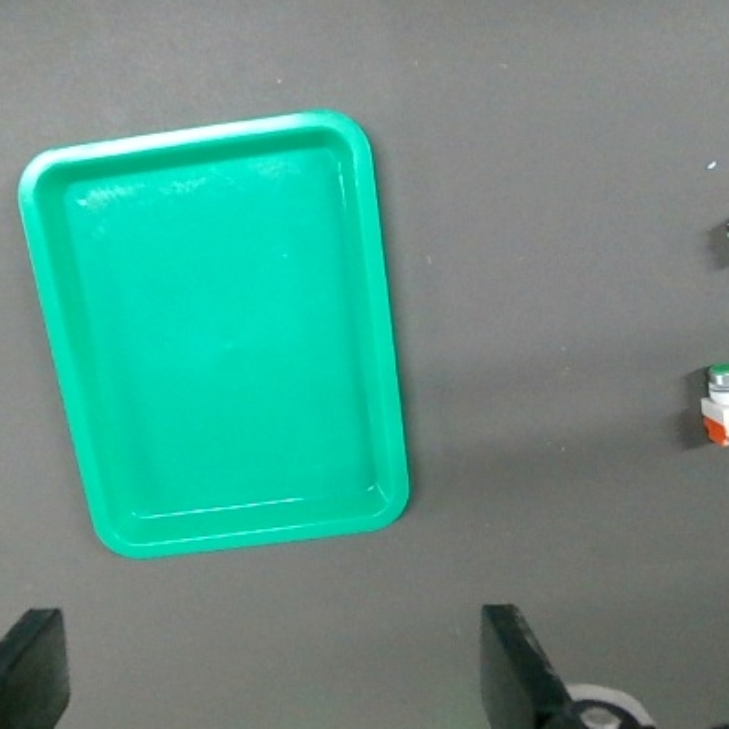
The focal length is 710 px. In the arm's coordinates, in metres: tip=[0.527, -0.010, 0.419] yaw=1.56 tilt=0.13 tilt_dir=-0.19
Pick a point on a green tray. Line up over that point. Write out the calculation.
Green tray: pixel (217, 332)
Going straight down, the gripper lands at: (319, 350)
Gap right in the image ≈ -0.083 m
Gap up in the image ≈ 0.016 m
Image right, in the arm's axes = (cos(yaw), sin(yaw)) = (cos(1.56), sin(1.56)) = (0.011, 1.000)
Image up, in the arm's axes = (-sin(yaw), cos(yaw)) = (-1.000, 0.011)
Move = gap right × image right + gap up × image up = -0.083 × (0.011, 1.000) + 0.016 × (-1.000, 0.011) = (-0.017, -0.083) m
Goal = tip + move = (0.527, -0.010) + (-0.017, -0.083) = (0.510, -0.093) m
Distance to move = √((-0.017)² + (-0.083)²) = 0.085 m
Lined up to begin with (within 0.02 m)? 0.085 ≥ 0.02, so no
